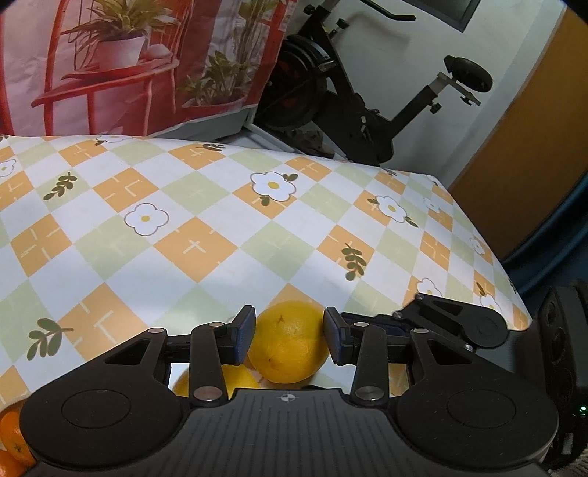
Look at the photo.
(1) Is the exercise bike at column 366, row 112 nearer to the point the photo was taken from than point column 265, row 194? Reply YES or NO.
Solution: NO
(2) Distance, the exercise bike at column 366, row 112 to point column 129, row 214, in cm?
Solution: Estimated: 91.8 cm.
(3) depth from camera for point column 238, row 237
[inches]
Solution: Maybe 10.1 in.
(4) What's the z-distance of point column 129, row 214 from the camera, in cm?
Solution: I'd estimate 22.8 cm.
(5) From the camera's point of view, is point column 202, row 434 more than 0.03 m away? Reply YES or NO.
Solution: YES
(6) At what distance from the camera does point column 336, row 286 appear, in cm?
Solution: Point column 336, row 286 sits about 25.7 cm away.
